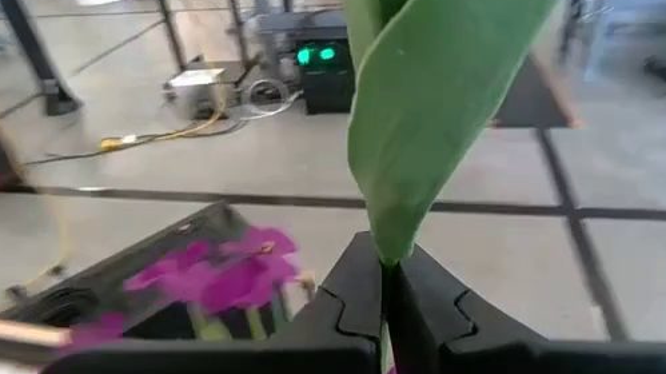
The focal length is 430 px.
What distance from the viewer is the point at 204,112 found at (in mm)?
2884

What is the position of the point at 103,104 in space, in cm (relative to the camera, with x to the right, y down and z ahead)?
(-165.0, -59.3, 310.7)

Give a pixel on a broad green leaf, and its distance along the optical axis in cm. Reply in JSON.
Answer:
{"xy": [389, 238], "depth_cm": 9.3}

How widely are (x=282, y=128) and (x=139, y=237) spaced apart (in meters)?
1.052

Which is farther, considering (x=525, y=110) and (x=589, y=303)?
(x=525, y=110)

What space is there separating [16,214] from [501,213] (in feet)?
7.665

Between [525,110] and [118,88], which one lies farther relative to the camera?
[118,88]

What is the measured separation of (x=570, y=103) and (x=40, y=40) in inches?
135.29

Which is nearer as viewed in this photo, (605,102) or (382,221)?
(382,221)

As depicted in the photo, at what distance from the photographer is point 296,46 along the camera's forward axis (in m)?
2.554

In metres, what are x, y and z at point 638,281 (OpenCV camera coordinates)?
(1.076, 0.331, 1.477)

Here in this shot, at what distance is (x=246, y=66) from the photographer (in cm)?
306.5

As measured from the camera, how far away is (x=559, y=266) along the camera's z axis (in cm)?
156.6

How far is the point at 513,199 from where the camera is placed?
1896 millimetres

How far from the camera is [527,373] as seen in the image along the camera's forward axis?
0.126ft

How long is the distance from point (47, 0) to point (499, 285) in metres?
6.241

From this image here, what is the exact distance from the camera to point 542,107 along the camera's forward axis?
8.323 feet

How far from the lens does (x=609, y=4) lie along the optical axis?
8.357ft
